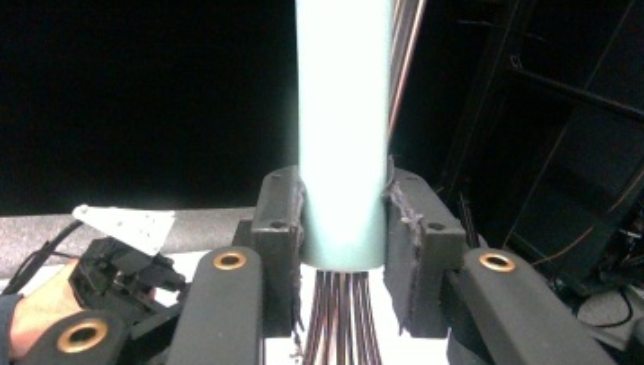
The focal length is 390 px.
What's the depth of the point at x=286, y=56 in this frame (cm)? roughly 118 centimetres
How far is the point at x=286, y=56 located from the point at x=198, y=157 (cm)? roughly 44 centimetres
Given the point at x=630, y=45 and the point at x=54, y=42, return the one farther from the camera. the point at x=630, y=45
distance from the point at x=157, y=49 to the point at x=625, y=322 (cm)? roughly 185 centimetres
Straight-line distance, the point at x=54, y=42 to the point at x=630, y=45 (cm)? roughly 167 centimetres
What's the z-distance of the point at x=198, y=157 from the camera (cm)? roughly 129 centimetres
